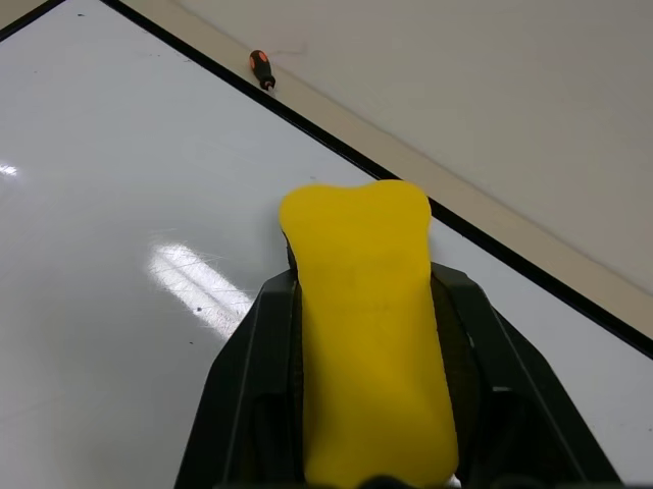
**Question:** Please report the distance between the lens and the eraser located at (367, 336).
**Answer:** Around 0.082 m.

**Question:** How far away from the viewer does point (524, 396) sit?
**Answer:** Around 0.061 m.

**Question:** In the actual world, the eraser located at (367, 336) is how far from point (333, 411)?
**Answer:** Around 0.016 m.

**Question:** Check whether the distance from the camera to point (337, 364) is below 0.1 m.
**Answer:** Yes.

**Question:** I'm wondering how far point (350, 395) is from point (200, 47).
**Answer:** Around 0.141 m.

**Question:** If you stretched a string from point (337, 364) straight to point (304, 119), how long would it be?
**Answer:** Around 0.093 m.

